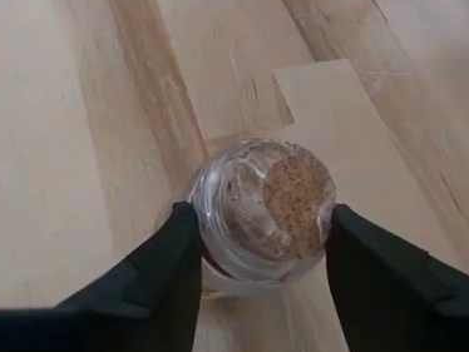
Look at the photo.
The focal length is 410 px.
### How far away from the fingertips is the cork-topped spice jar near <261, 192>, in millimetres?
11 mm

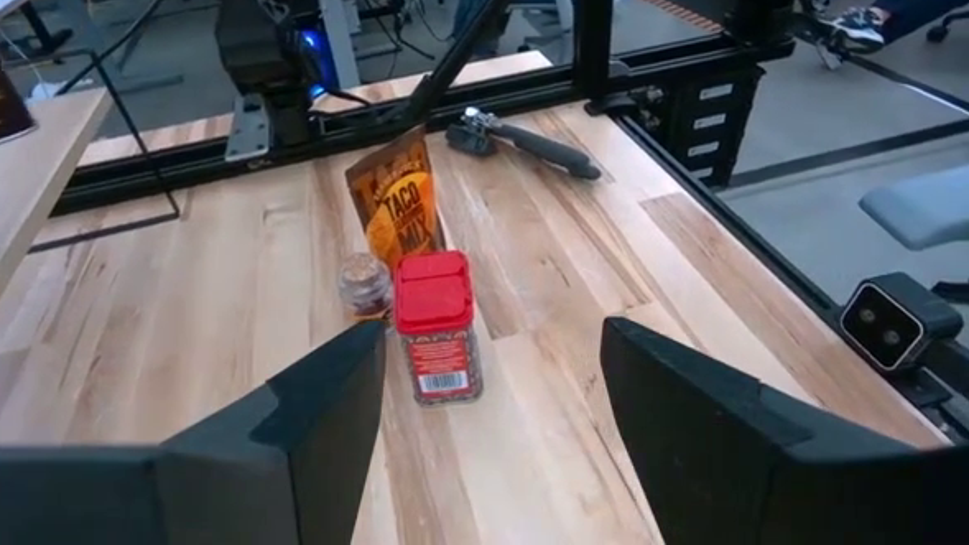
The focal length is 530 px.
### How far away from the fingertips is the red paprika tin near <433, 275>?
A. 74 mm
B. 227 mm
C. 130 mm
B. 227 mm

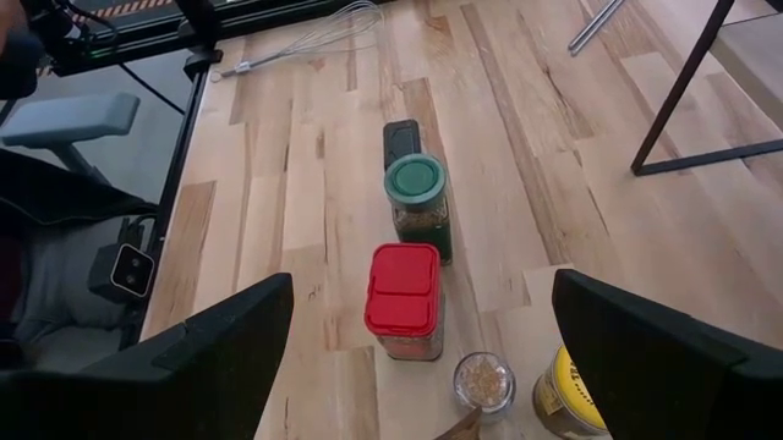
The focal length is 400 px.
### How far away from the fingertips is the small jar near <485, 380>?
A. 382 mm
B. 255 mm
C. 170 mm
C. 170 mm

